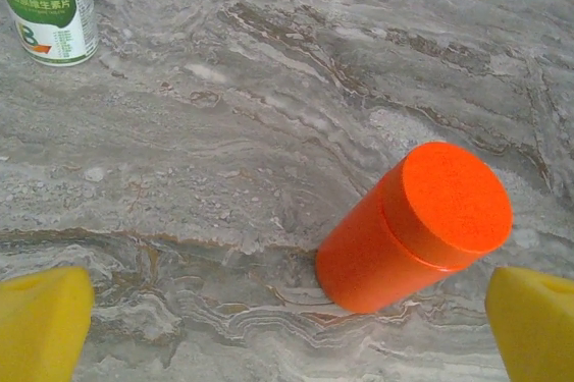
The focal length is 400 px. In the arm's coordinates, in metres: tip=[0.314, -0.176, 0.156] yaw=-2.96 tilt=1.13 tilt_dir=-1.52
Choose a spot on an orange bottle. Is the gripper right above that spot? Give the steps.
Orange bottle: pixel (416, 225)
Where the gripper would land: (215, 374)
Gap right in the image ≈ 0.060 m
Gap up in the image ≈ 0.040 m
Image right, in the arm's axes = (cos(yaw), sin(yaw)) = (cos(-2.96), sin(-2.96)) = (-0.984, -0.181)
Image up, in the arm's axes = (-sin(yaw), cos(yaw)) = (0.181, -0.984)
Move = gap right × image right + gap up × image up = 0.060 × (-0.984, -0.181) + 0.040 × (0.181, -0.984) = (-0.052, -0.050) m
Target = tip + move = (0.314, -0.176) + (-0.052, -0.050) = (0.262, -0.226) m
Distance to move = √((-0.052)² + (-0.050)²) = 0.072 m
Lined up (within 0.02 m)? 0.072 ≥ 0.02, so no
